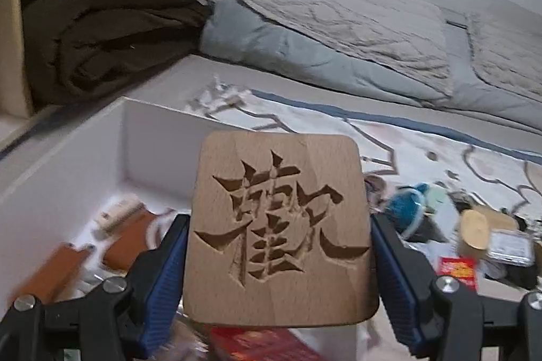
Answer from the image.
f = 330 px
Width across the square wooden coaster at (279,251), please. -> Roughly 2.4 inches.
